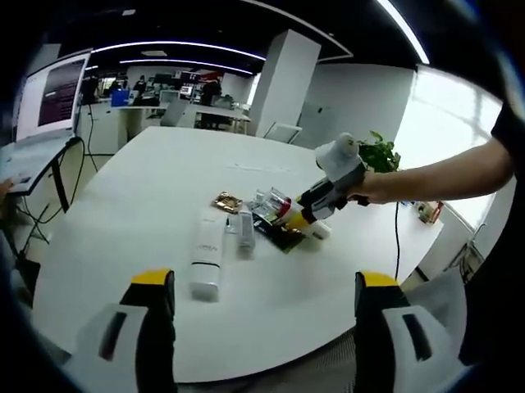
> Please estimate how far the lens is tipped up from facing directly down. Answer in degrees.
61
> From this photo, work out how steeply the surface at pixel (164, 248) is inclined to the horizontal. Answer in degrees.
0
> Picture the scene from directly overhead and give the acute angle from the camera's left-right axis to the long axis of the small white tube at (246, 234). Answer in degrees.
85
